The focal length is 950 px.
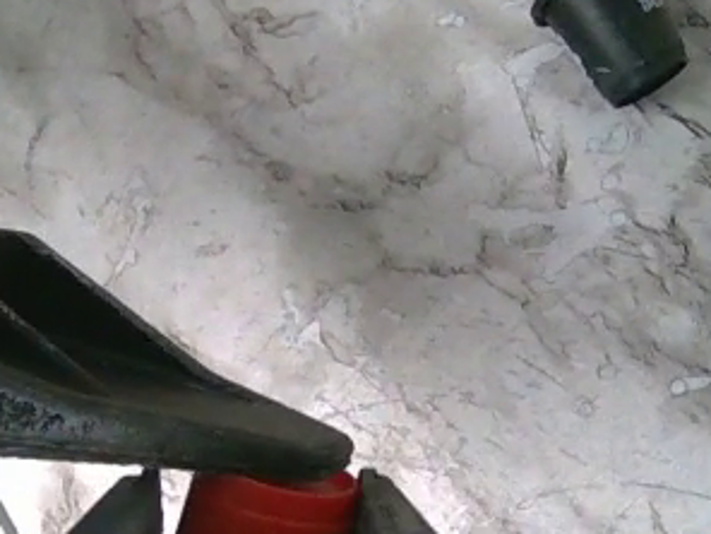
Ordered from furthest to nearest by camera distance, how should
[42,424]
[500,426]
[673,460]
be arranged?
[500,426] → [673,460] → [42,424]

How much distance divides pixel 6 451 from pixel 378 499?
0.166 feet

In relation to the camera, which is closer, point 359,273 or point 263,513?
point 263,513

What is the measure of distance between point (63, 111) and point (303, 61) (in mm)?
111

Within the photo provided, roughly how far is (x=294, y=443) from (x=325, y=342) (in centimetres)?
19.7

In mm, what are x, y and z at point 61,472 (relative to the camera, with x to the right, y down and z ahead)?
(-119, 83, 367)

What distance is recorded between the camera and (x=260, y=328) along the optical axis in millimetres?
339

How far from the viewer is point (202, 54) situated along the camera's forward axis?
37.2cm

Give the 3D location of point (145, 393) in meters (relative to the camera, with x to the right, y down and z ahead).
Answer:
(-0.031, 0.018, 0.136)

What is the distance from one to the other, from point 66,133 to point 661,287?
0.242 m

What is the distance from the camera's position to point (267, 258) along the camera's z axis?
1.128 ft

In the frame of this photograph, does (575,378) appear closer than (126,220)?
Yes

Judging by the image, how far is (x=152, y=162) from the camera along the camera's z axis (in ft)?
1.219

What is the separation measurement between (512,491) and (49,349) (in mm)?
193

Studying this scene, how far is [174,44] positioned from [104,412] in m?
0.279

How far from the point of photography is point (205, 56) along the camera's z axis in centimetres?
37.1

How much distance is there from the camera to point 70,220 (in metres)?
0.382

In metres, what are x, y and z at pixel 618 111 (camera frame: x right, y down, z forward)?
(0.080, -0.047, 0.306)

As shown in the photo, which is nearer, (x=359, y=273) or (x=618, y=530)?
(x=618, y=530)

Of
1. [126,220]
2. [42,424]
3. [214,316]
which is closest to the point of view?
[42,424]

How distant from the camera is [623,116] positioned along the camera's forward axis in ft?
1.001

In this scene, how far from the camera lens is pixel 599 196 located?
30.3cm

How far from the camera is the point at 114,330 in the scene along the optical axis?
0.513ft
